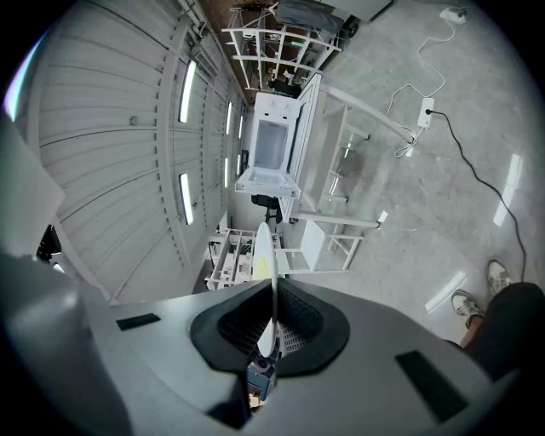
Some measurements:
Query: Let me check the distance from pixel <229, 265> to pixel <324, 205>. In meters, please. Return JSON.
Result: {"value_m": 2.92}
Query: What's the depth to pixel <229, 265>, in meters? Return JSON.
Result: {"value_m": 3.34}
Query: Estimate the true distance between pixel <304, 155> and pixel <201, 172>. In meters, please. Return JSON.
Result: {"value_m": 4.25}
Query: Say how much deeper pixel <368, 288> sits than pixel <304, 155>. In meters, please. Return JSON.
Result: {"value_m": 0.29}
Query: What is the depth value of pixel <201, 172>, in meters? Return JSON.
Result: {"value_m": 3.76}
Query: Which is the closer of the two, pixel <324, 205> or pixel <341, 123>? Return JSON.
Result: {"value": "pixel <341, 123>"}
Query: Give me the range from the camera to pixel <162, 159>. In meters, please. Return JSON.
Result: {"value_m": 1.83}
